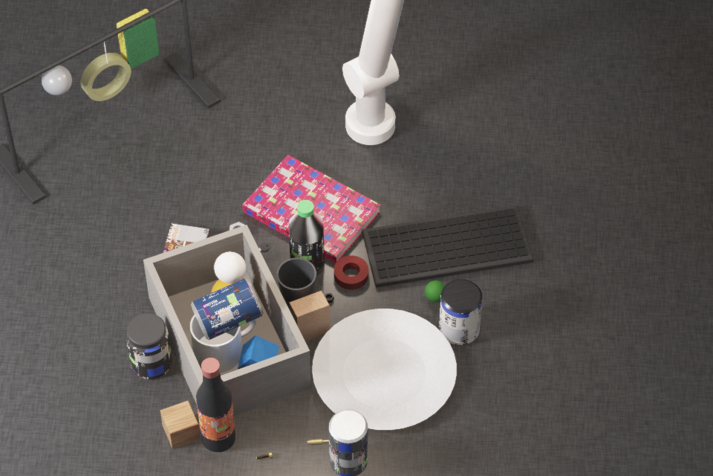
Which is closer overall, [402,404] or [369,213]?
[402,404]

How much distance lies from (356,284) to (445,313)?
0.207m

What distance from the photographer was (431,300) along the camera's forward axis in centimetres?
354.9

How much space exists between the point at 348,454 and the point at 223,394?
237mm

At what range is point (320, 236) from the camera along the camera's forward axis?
11.553 feet

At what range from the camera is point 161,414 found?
11.055ft

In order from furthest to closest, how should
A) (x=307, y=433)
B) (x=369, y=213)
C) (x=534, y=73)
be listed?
(x=534, y=73) > (x=369, y=213) > (x=307, y=433)

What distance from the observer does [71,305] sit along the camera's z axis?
11.697 feet

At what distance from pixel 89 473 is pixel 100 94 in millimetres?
793

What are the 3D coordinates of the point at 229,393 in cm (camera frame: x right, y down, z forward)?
(-21.5, 26.4, 327.9)

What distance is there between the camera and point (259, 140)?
3.802 meters

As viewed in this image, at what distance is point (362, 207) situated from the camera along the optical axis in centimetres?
367.3

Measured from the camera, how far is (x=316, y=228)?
137.88 inches

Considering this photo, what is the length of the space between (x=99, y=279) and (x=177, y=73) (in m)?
0.519

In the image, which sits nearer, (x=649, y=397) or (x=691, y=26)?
(x=649, y=397)

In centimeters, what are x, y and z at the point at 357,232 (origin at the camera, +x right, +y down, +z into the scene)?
(0.2, -1.1, 364.8)

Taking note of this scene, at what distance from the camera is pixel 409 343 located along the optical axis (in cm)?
350.7

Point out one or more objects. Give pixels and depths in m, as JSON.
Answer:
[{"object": "can", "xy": [226, 309], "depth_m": 3.372}, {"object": "plate", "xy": [385, 368], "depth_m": 3.476}]
